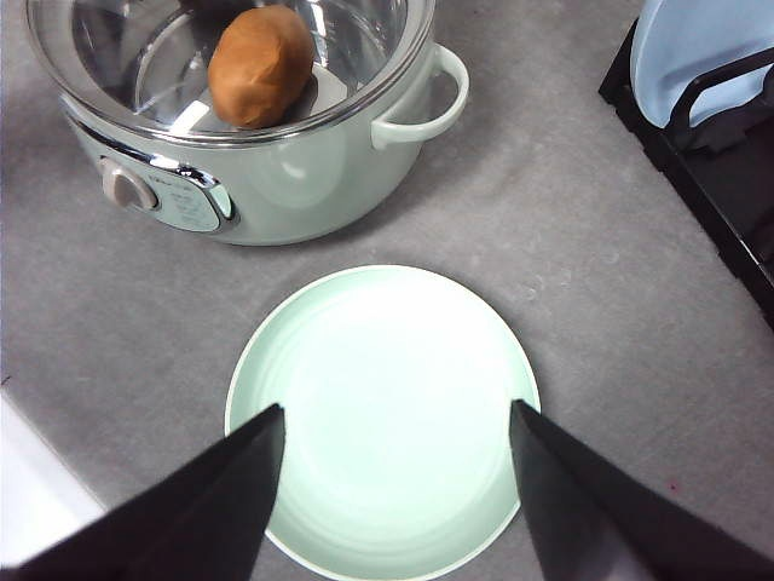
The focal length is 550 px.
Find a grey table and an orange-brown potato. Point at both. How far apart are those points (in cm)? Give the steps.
Grey table: pixel (581, 279), depth ≈ 41.7 cm
Orange-brown potato: pixel (260, 63), depth ≈ 35.5 cm
Difference across the image ≈ 26.6 cm
Depth difference = 41.7 − 35.5 = 6.2 cm
Distance = √(difference across the image² + depth difference²) = √(26.6² + 6.2²) = 27.3 cm
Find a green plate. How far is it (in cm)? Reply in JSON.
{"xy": [381, 364], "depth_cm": 38.4}
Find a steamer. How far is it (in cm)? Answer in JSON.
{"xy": [279, 159], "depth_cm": 30.8}
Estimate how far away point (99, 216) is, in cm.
42.4
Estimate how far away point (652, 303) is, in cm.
41.2
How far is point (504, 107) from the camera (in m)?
0.475
